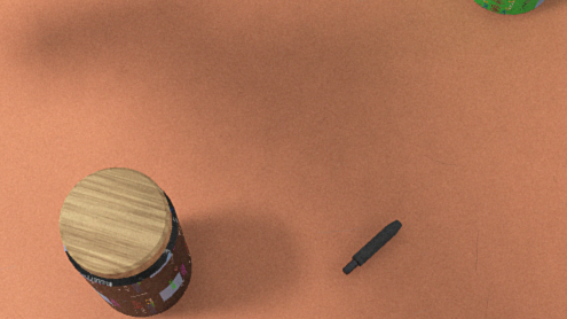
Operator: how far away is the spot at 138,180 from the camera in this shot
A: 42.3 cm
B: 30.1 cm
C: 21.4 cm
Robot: A: 42.3 cm
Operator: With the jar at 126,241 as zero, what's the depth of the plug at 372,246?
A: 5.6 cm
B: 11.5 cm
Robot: B: 11.5 cm
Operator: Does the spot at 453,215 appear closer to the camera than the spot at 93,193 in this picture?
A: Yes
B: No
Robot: B: No
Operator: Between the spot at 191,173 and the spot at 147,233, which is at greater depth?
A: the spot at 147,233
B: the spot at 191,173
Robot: B: the spot at 191,173
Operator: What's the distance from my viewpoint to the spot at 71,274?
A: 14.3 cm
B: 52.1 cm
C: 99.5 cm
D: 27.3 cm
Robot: B: 52.1 cm
